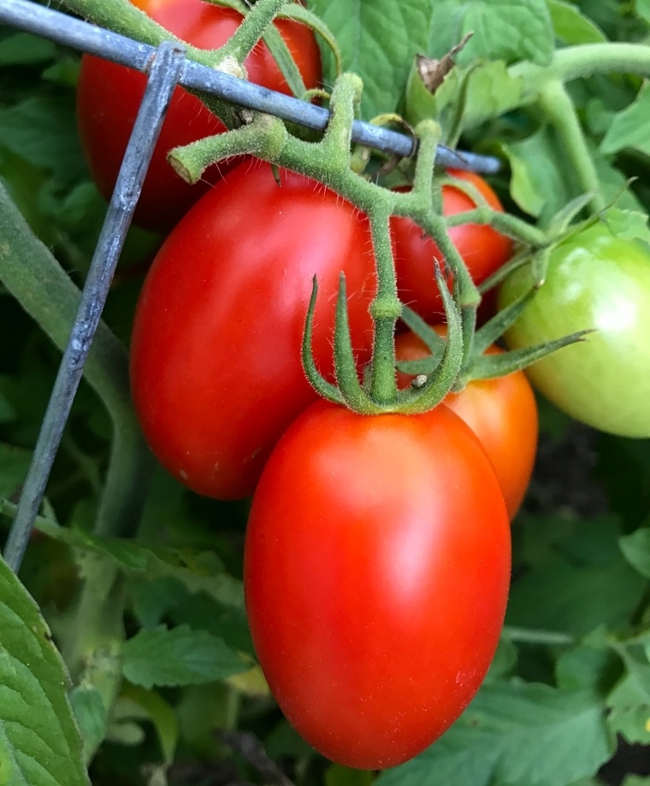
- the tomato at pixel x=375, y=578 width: 5.0 cm
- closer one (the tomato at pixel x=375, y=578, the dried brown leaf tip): The tomato
